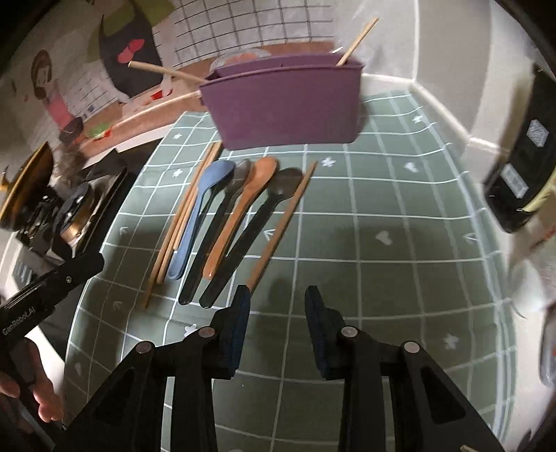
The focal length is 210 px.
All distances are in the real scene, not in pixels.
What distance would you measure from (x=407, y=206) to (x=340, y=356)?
0.17 m

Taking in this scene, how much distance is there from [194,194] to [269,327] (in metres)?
0.17

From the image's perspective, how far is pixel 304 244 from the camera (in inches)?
6.99

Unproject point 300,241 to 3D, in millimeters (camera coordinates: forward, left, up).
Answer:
(180, -20, -4)

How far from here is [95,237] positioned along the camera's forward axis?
0.756ft

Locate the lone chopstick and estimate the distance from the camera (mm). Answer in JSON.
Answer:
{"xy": [278, 229], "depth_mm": 188}

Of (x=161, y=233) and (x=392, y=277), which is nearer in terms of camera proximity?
(x=392, y=277)

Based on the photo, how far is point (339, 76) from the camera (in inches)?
6.65

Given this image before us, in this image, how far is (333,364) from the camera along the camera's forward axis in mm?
65

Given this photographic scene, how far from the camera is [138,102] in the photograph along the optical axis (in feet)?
1.13

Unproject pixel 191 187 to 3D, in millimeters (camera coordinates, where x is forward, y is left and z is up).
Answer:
(235, 102, 58)

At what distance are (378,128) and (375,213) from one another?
0.16 metres

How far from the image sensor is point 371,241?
0.554 ft

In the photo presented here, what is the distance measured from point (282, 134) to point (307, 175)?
7.3 centimetres

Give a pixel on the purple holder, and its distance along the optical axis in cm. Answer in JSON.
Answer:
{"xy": [285, 104], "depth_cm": 20.7}

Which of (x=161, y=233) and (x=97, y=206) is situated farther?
(x=97, y=206)

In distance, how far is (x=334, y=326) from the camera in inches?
3.25

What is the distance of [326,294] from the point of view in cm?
15.1

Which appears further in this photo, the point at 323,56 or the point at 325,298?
the point at 323,56
